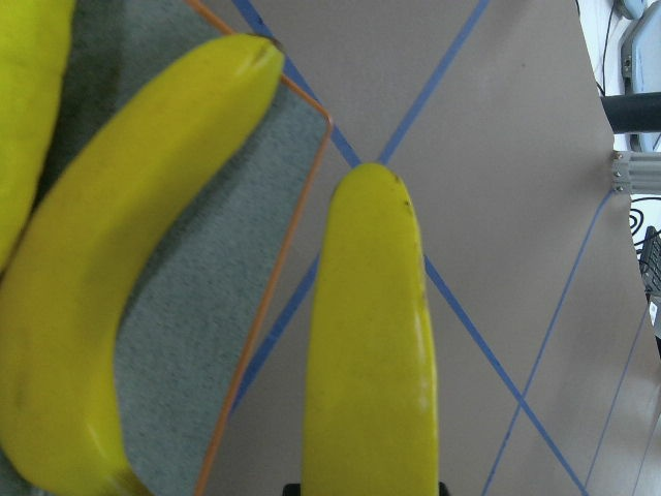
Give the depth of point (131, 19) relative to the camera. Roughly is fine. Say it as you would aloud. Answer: eighteen centimetres
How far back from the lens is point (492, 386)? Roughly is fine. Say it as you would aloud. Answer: fifty-five centimetres
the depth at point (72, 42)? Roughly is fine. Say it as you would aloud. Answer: eighteen centimetres
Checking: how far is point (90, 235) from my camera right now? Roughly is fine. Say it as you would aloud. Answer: seventeen centimetres
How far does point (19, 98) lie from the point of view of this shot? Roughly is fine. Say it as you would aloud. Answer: fifteen centimetres
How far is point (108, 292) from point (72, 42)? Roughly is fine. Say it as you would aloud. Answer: nine centimetres
